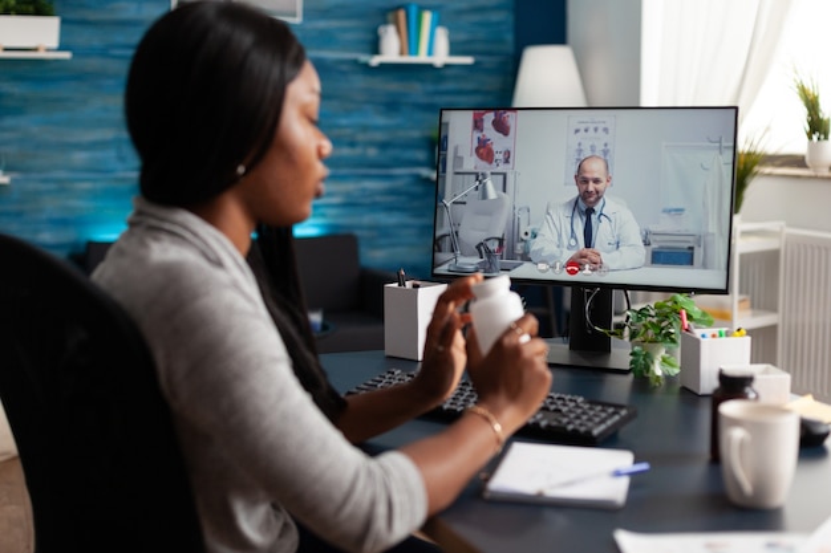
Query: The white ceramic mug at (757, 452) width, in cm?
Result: Close to 9 centimetres.
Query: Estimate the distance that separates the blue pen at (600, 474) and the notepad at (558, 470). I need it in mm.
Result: My estimate is 53 millimetres.
